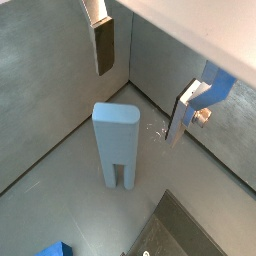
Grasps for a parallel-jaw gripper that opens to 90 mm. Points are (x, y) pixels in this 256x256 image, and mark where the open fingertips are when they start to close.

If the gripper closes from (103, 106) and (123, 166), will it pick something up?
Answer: Yes

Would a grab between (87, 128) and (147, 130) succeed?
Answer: Yes

